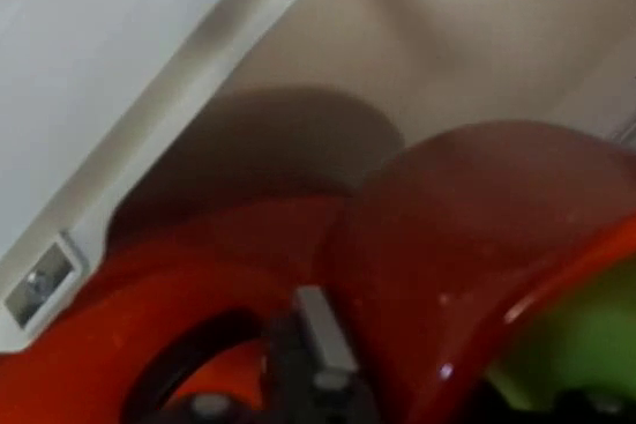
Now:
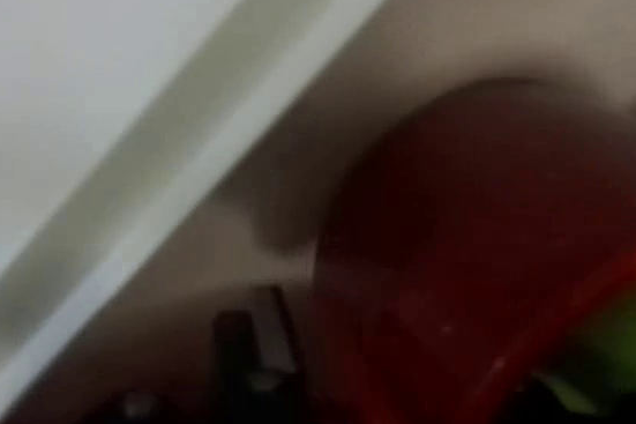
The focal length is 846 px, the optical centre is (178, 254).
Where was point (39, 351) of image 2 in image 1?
[195, 102]
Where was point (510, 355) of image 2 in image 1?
moved
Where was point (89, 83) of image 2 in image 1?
out of view
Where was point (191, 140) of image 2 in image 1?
out of view
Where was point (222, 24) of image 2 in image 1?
out of view
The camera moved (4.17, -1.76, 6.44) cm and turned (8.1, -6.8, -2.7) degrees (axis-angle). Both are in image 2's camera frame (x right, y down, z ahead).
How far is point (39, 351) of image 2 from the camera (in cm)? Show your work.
Match in image 1: (195, 102)
Lens distortion: small
Corrected for the turn = (195, 102) rotated by (-8.1, 6.8, 2.7) degrees = (300, 226)
Disparity in x = 300 - 39 = 261 px
Pixels from centre = 300 - 178 = 122 px
Depth = (focal length · move right - pixels from centre · move ahead) / disparity = (846 · 4.17 - 122 · 6.44) / 261 = (3527.82 - 785.68) / 261 = 2742.14 / 261 = 10.5 cm
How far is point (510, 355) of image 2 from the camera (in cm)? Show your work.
Match in image 1: it moved, so can't triangulate
Depth by eye ≈ 12.2 cm
